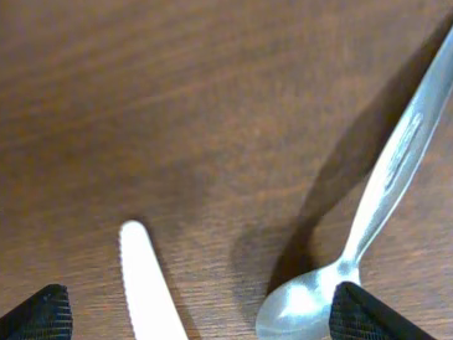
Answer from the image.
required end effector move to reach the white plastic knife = 1 centimetre left, 6 centimetres down, 5 centimetres forward.
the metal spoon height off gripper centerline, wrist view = 4 centimetres down.
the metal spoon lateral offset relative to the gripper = 3 centimetres right.
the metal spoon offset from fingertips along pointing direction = 3 centimetres.
